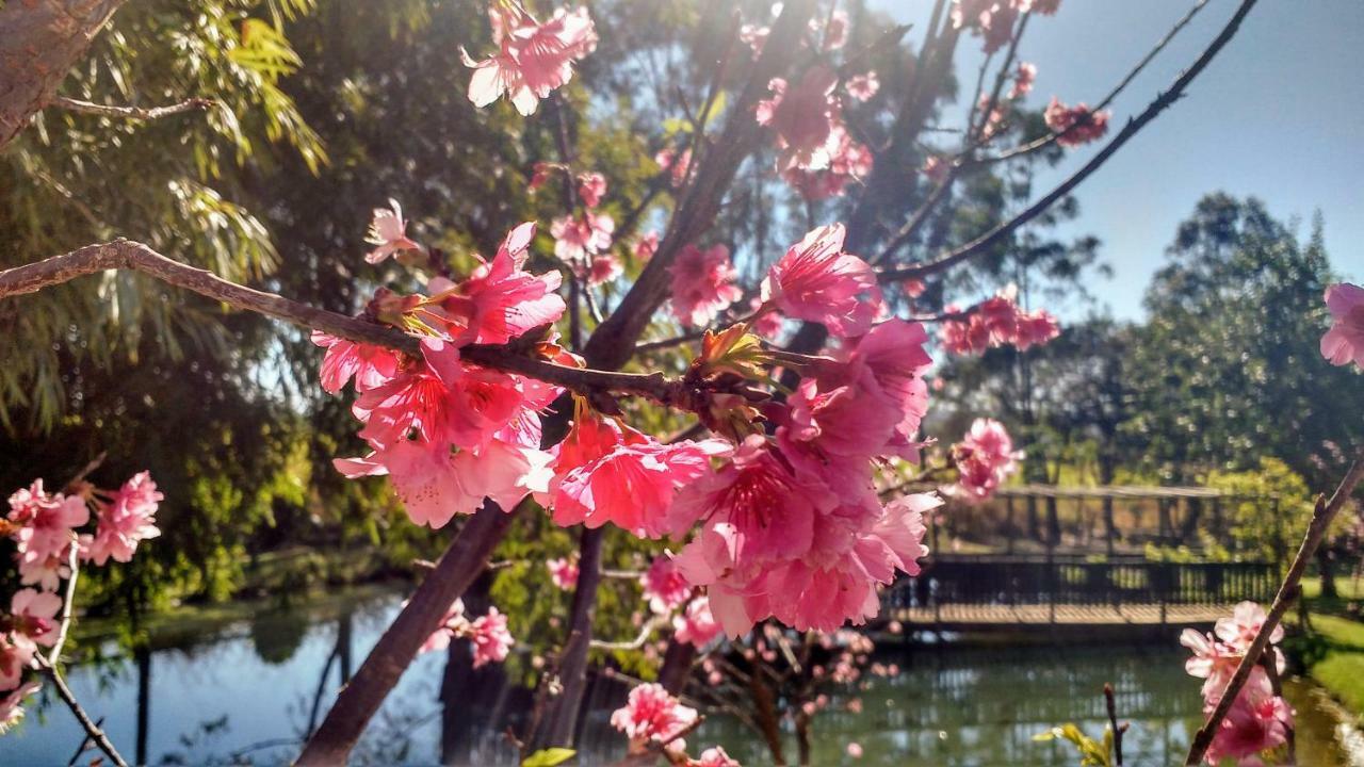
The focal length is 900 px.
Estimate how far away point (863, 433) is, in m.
0.271
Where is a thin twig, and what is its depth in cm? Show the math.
Position in the image: (131, 110)
Endpoints: (48, 104), (215, 105)
Apparent span = sqrt((215 - 48)**2 + (105 - 104)**2) = 167 px
Physical span ~ 7.8 cm
Depth = focal length * physical span / apparent span = 900 * 7.8 / 167 = 42.0 cm
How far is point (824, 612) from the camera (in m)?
0.300
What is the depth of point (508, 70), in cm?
54.2
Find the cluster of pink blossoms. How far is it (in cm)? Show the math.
Position in the image: (814, 495)
Endpoints: (727, 632), (921, 326)
Apparent span = sqrt((921 - 727)**2 + (632 - 326)**2) = 362 px
Physical span ~ 11.3 cm
Depth = focal length * physical span / apparent span = 900 * 11.3 / 362 = 28.1 cm
